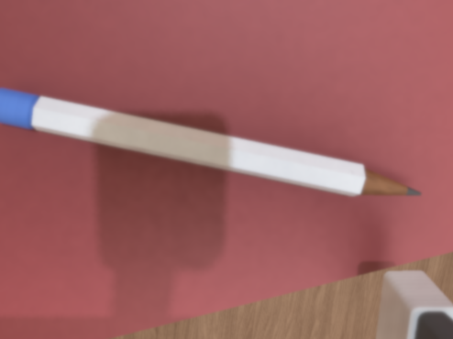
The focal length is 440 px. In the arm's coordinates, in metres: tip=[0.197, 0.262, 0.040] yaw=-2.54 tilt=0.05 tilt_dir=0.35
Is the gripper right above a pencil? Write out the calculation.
Pencil: at (189, 145)
Spot straight below the gripper: (165, 272)
Offset right in the image ≈ 0.006 m
Offset up in the image ≈ 0.039 m
Image right, in the arm's axes = (cos(yaw), sin(yaw)) = (cos(-2.54), sin(-2.54)) = (-0.824, -0.566)
Image up, in the arm's axes = (-sin(yaw), cos(yaw)) = (0.566, -0.824)
Move = offset right × image right + offset up × image up = 0.006 × (-0.824, -0.566) + 0.039 × (0.566, -0.824) = (0.017, -0.036) m
New position = tip + move = (0.197, 0.262) + (0.017, -0.036) = (0.214, 0.226) m
Length of the move = √(0.017² + (-0.036)²) = 0.040 m
Lined up (within 0.02 m)? 0.040 ≥ 0.02, so no
